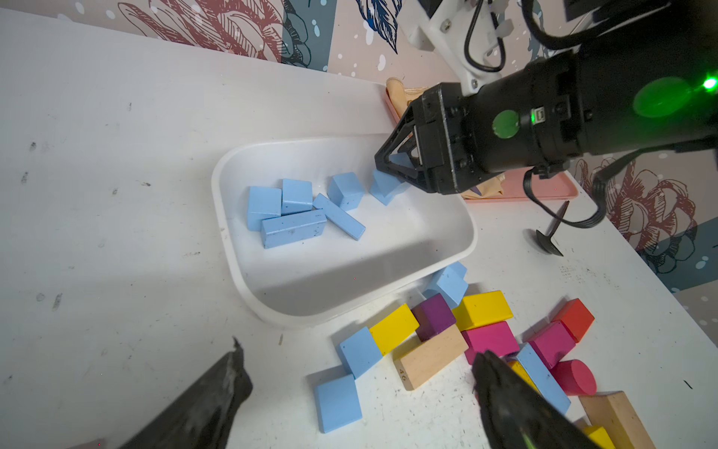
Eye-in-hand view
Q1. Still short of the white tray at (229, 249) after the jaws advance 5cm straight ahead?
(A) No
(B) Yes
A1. (B) Yes

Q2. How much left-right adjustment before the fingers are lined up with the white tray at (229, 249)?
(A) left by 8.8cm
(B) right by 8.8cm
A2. (A) left by 8.8cm

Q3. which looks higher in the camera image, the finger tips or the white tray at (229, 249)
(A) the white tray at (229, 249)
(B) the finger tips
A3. (A) the white tray at (229, 249)

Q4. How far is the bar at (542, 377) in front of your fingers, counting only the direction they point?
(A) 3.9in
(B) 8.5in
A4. (A) 3.9in

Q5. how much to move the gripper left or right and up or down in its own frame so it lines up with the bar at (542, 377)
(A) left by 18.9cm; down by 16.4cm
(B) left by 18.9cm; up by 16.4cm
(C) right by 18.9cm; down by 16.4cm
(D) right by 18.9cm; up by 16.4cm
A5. (C) right by 18.9cm; down by 16.4cm

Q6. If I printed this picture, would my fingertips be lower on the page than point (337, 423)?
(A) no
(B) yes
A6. (A) no

